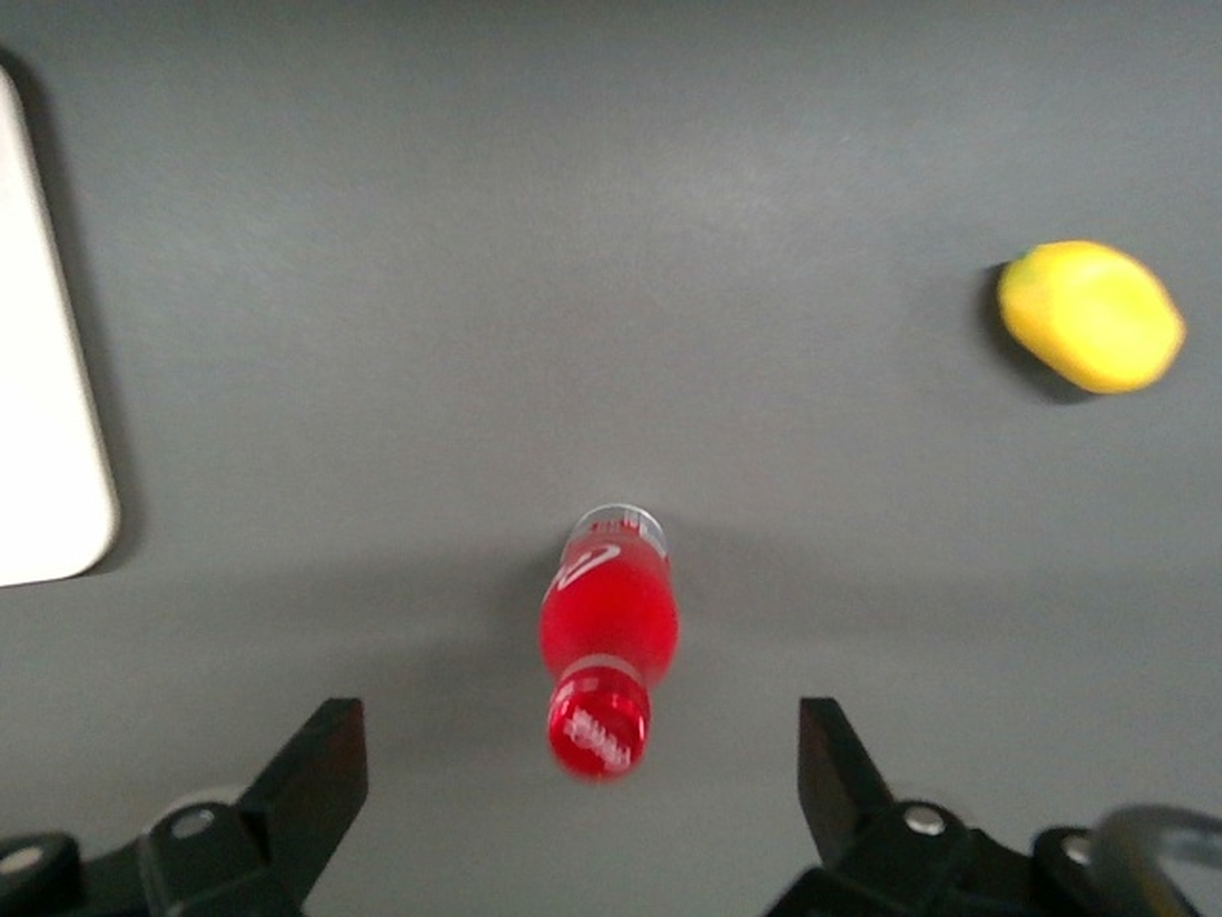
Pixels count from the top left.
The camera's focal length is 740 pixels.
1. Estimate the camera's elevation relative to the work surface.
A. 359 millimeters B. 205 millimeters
A
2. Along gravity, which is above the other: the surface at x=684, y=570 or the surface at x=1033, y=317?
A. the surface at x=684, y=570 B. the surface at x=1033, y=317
B
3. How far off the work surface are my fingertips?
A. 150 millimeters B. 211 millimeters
B
